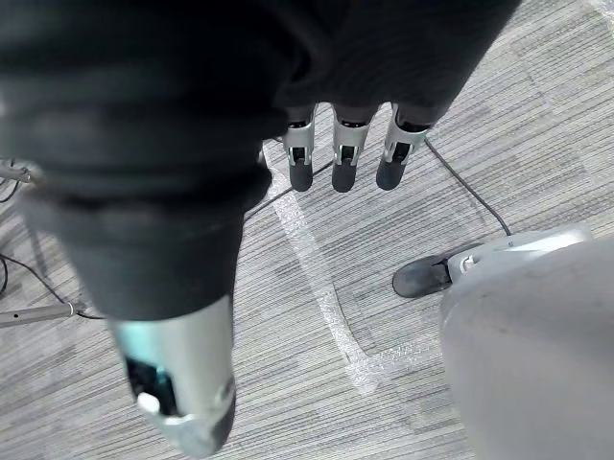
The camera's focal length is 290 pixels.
What is the depth value of the spot at 606,189?
Options: 724 millimeters | 493 millimeters
Answer: 493 millimeters
What is the depth value of the spot at 336,84?
Options: 52 millimeters | 74 millimeters
Answer: 74 millimeters
What is the depth value of the spot at 266,290?
Options: 1210 millimeters | 2195 millimeters | 367 millimeters | 667 millimeters
Answer: 667 millimeters
What is the depth value of the spot at 487,324?
Options: 82 millimeters | 174 millimeters
Answer: 174 millimeters
What is the depth value of the spot at 366,297?
Options: 383 millimeters | 611 millimeters
Answer: 611 millimeters
